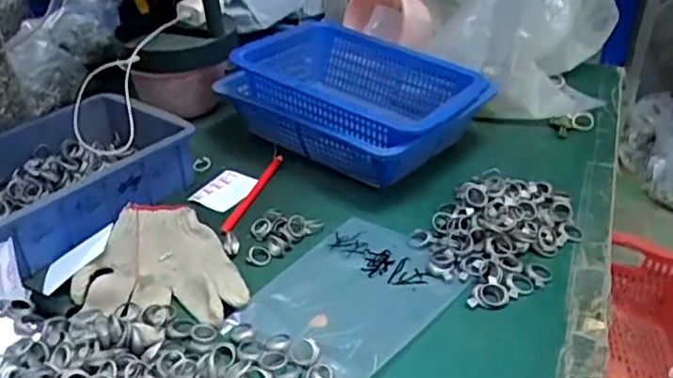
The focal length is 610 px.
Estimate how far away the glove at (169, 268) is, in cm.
56.4
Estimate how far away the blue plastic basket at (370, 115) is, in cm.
76.4
